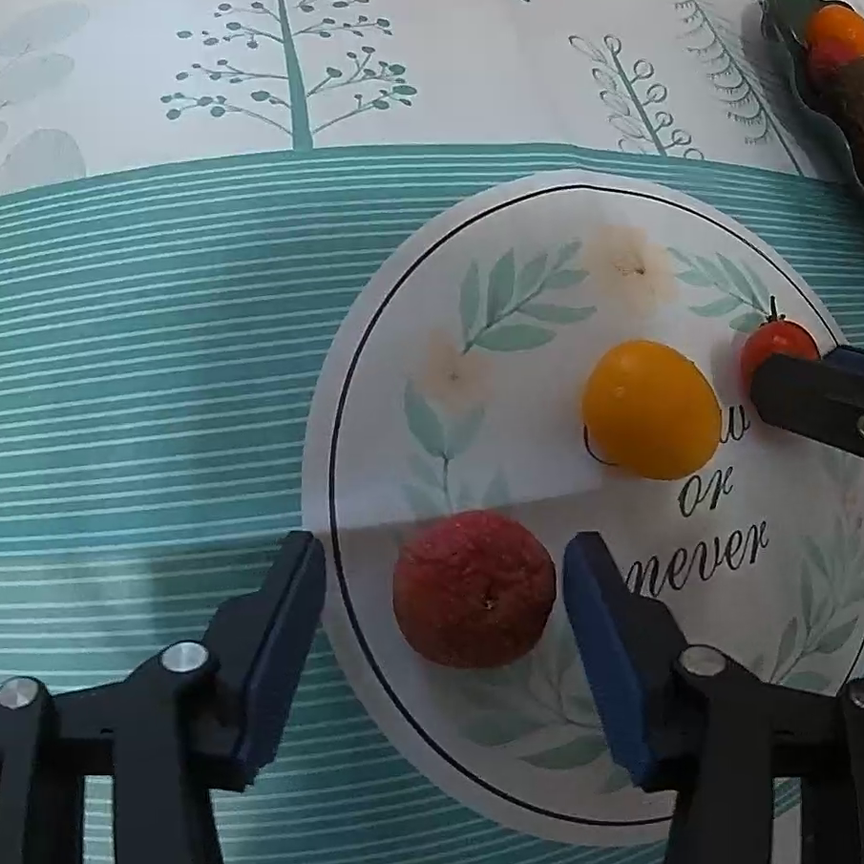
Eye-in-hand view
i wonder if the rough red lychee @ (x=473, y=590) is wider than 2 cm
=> yes
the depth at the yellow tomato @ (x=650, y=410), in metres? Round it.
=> 0.13 m
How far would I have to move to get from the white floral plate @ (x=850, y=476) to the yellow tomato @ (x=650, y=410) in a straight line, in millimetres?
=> 105 mm
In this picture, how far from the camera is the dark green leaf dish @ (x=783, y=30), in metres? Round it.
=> 0.21 m
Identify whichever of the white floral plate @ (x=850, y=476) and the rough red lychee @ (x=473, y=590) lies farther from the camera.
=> the white floral plate
